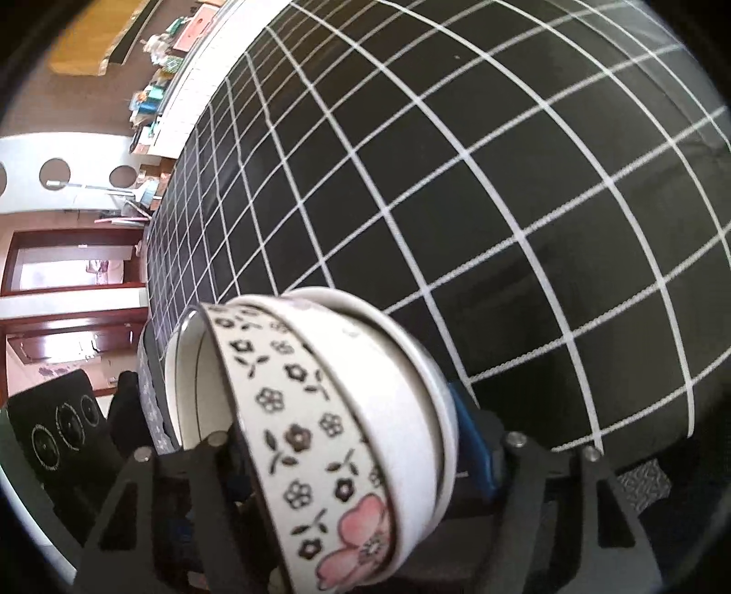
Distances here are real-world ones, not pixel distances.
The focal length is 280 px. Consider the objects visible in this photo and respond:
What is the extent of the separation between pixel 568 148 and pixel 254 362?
15.5 cm

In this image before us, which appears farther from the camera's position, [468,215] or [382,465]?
[468,215]

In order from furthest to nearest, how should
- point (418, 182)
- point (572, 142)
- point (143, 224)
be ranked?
point (143, 224)
point (418, 182)
point (572, 142)

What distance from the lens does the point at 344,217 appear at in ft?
0.557

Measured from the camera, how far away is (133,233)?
2.574 m

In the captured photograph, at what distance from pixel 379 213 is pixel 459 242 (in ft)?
0.169

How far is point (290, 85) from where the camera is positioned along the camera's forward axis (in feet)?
0.658

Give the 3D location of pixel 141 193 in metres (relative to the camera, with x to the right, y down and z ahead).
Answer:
(-1.366, -0.712, 1.177)

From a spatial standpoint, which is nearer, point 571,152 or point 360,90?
point 571,152

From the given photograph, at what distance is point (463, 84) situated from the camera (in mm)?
115

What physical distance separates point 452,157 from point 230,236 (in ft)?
0.749

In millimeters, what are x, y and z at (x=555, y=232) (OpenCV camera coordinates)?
(85, -35, 101)

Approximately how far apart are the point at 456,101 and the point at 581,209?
9.0 cm

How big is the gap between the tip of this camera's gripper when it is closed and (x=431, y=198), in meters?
0.101

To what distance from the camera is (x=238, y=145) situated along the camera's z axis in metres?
0.254

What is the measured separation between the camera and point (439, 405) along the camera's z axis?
0.289 ft

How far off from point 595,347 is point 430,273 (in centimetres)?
9.0

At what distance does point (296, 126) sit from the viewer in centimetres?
19.5

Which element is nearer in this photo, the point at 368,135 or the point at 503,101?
the point at 503,101

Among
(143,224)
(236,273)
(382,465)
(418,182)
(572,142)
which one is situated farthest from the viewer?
(143,224)

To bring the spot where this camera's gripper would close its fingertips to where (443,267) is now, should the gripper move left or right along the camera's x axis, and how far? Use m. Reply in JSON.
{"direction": "right", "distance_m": 0.037}

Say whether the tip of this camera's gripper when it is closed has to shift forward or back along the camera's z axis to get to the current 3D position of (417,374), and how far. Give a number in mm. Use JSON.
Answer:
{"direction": "back", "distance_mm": 37}

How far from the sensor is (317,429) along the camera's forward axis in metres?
0.063

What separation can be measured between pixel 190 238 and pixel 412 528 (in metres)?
0.418

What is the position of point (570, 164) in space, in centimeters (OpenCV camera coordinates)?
(9.6, -6.8, 9.1)

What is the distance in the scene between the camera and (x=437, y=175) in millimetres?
132

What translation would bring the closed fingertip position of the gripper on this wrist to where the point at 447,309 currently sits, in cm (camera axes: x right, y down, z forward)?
(3.9, -3.7, 0.6)
